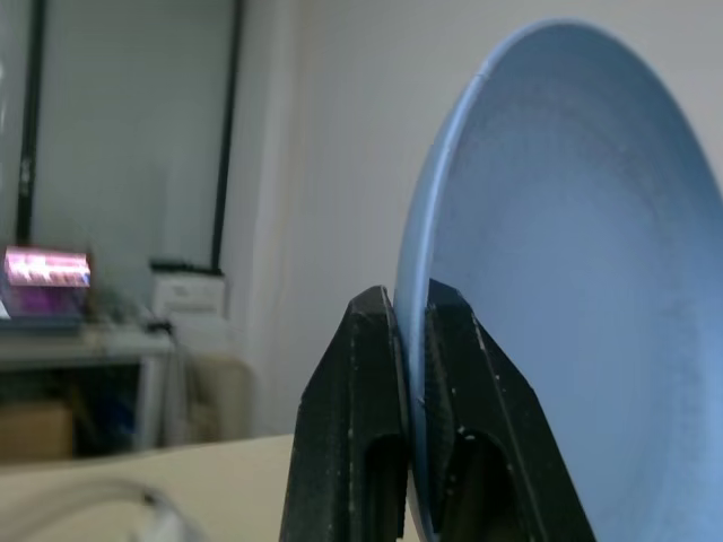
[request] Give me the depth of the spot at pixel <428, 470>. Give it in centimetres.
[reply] 6.5 cm or so.
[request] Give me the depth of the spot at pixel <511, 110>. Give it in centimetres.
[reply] 12.5 cm or so.
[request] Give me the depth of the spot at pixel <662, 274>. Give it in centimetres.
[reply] 18.4 cm or so.
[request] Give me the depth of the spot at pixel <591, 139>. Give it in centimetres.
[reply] 15.4 cm or so.
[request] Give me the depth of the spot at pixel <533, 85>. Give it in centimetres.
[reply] 12.6 cm or so.
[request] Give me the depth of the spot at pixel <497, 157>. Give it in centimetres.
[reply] 12.6 cm or so.
